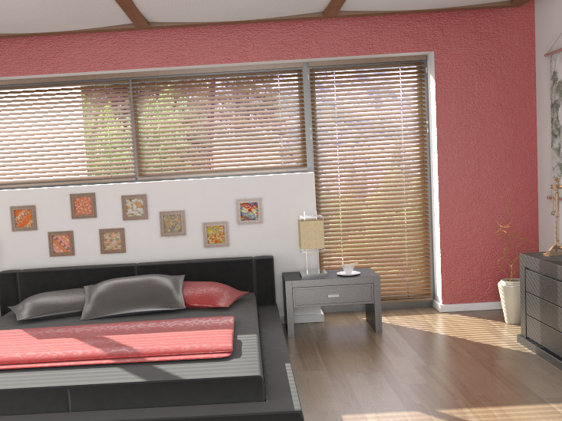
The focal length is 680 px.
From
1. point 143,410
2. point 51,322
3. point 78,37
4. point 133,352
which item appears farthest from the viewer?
point 78,37

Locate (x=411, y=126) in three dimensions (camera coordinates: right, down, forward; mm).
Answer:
(1070, -693, 5699)

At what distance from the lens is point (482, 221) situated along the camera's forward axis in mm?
5616

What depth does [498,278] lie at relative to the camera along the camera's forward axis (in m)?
5.66

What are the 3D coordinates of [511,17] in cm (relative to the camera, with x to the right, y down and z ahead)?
(181, -152, 552)

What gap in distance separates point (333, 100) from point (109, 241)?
84.8 inches

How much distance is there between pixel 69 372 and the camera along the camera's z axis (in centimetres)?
333

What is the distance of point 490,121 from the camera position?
5565 millimetres

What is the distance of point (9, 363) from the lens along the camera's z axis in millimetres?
3434

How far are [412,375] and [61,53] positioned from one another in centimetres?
360

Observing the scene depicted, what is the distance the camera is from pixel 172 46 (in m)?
5.38

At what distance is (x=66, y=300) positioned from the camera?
4672 millimetres

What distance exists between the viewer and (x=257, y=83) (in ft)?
18.6

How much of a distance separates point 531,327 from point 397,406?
1.40 metres

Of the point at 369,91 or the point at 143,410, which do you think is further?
the point at 369,91

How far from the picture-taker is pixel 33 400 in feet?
10.2

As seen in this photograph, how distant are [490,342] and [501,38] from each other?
242cm

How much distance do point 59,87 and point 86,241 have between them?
52.4 inches

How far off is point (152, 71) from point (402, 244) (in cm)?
252

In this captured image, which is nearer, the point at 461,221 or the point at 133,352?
the point at 133,352

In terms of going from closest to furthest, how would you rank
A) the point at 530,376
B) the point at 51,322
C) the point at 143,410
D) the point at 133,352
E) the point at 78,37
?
the point at 143,410 → the point at 133,352 → the point at 530,376 → the point at 51,322 → the point at 78,37

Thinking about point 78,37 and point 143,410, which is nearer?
point 143,410

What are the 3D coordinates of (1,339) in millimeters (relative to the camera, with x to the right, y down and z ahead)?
(-1677, 772, 3966)
